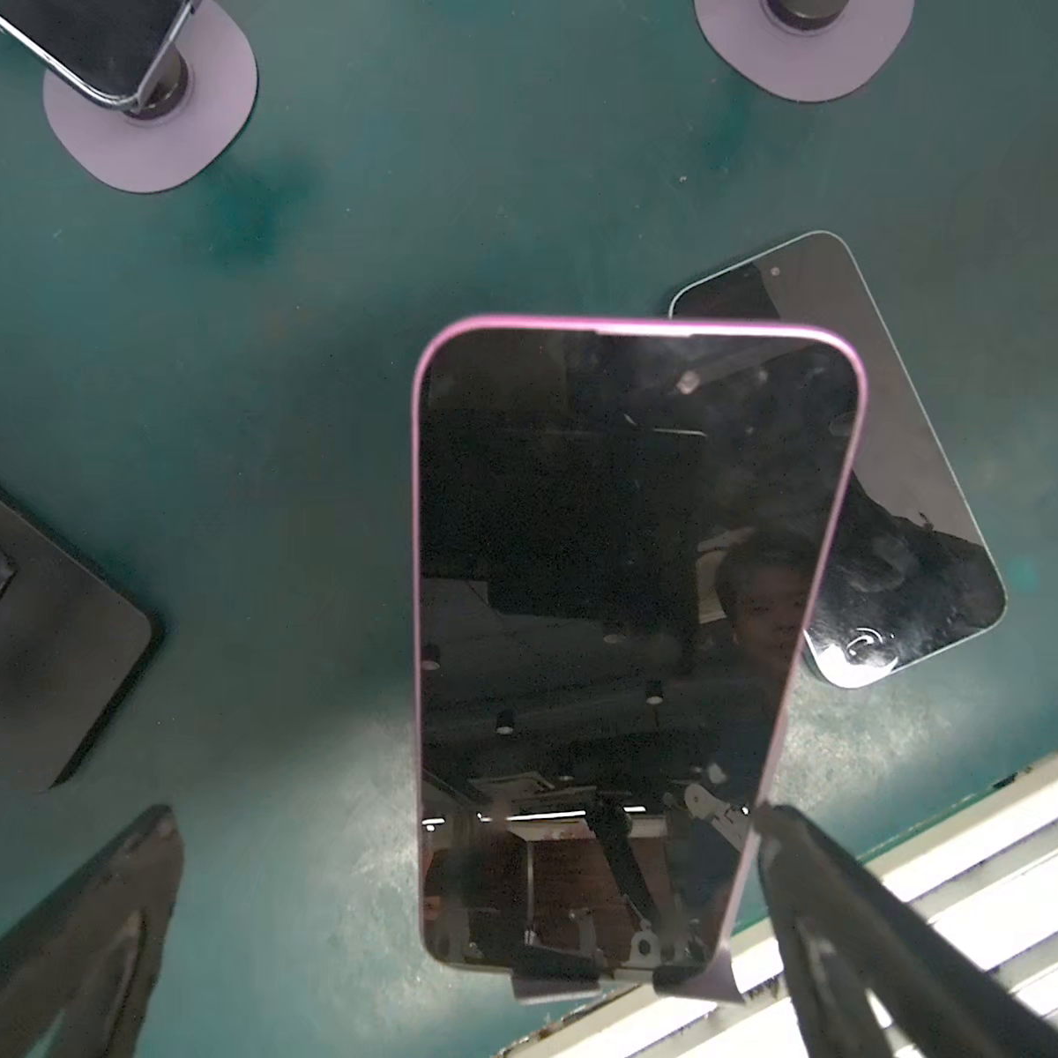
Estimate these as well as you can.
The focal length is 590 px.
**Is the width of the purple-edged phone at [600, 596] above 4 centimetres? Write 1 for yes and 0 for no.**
1

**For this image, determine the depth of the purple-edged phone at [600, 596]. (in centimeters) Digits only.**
10.5

